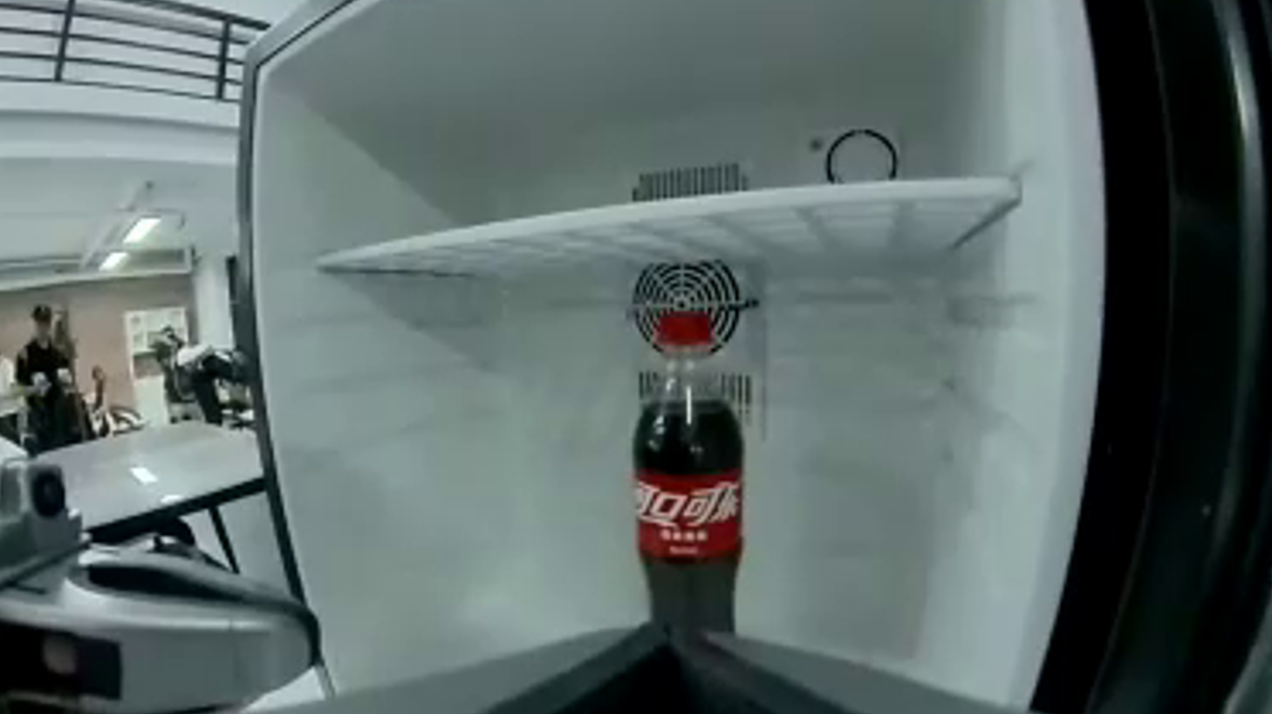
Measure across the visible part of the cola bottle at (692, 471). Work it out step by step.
Real size: about 5.4 cm
Edges: (637, 471), (740, 471)
Size in the image = 740 - 637 = 103 px
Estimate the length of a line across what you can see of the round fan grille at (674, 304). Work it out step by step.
Real size: about 8.1 cm
Edges: (634, 304), (743, 304)
Size in the image = 743 - 634 = 109 px
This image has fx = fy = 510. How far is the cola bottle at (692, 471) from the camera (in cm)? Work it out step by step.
Distance from the camera = focal length * real size / size in the image = 510 * 5.4 / 103 = 26.7 cm
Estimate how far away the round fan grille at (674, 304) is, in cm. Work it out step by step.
Distance from the camera = focal length * real size / size in the image = 510 * 8.1 / 109 = 37.9 cm
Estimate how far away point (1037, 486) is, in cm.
13.2
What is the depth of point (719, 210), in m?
0.19
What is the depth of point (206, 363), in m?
2.63
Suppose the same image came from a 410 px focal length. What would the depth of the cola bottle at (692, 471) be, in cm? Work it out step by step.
Distance from the camera = focal length * real size / size in the image = 410 * 5.4 / 103 = 21.5 cm
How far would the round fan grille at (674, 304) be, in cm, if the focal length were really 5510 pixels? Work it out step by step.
Distance from the camera = focal length * real size / size in the image = 5510 * 8.1 / 109 = 409.5 cm
